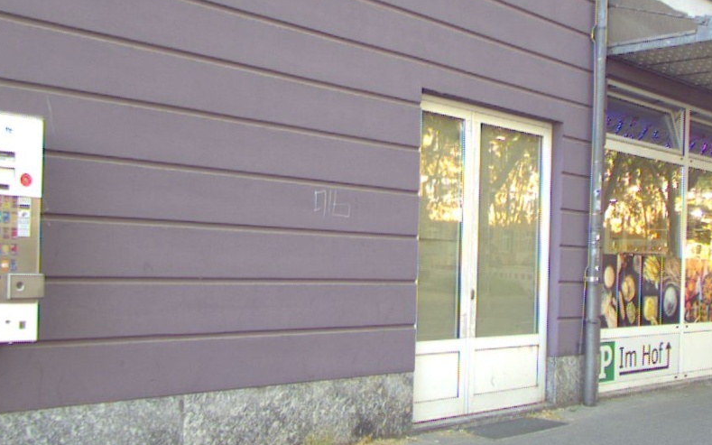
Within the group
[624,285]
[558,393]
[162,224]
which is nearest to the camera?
[162,224]

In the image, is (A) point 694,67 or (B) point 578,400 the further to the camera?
(A) point 694,67

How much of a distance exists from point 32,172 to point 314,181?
209 centimetres

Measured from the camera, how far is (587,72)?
8255 millimetres

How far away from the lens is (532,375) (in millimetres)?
7850

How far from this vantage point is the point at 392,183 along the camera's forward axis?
6.40 metres

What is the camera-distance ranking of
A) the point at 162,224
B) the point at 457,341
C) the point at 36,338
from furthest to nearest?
the point at 457,341
the point at 162,224
the point at 36,338

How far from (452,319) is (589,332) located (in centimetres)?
180

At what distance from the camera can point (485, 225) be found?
24.5 ft

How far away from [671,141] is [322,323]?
18.3ft

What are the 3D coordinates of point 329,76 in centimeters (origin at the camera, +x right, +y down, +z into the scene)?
(-18, -92, 594)

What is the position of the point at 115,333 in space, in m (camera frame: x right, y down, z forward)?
(-1.29, 0.58, 4.75)

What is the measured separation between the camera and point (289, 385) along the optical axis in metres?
5.63

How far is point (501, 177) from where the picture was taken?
7608 mm

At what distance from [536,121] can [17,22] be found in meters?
4.76

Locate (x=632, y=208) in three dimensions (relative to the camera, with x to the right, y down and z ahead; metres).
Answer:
(8.71, -0.43, 28.83)

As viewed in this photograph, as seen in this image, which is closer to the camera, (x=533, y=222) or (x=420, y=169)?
(x=420, y=169)

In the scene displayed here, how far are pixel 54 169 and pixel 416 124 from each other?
2878 mm

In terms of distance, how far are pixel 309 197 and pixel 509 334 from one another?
2.63m

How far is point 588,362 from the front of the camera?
326 inches

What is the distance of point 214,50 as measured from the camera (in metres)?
5.24

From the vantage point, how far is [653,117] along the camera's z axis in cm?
1104

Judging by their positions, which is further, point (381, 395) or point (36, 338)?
point (381, 395)
